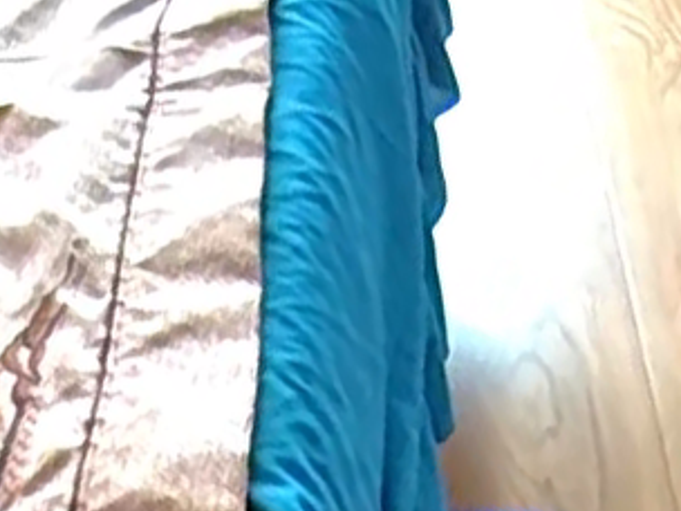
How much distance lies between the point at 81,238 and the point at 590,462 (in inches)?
30.40

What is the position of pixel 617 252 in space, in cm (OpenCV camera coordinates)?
(26.5, -0.3, 135.8)

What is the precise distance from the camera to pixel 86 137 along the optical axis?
0.561 metres

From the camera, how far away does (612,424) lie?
1217 mm

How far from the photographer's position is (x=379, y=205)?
616 millimetres

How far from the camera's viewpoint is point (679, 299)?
1.321m

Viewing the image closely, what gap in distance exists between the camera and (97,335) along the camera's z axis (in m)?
0.475

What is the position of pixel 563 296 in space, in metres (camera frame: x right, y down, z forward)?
(0.264, 0.049, 1.683)

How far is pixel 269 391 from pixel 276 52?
0.202 metres

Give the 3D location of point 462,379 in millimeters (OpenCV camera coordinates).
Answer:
(107, 108, 1245)

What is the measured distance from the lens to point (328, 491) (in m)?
0.440

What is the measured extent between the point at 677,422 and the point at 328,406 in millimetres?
806

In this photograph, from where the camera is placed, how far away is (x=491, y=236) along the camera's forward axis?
1.744 metres

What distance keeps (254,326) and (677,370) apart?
0.844 m

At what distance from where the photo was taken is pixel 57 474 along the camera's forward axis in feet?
1.397

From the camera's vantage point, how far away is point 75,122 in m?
0.580
